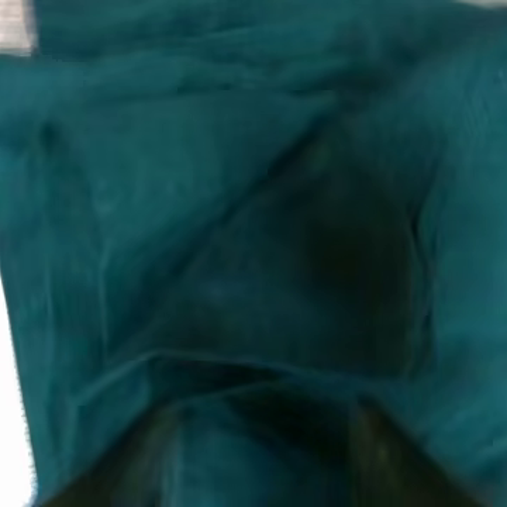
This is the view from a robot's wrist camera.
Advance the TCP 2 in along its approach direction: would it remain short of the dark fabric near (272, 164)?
Yes.
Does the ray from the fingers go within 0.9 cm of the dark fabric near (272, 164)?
No.
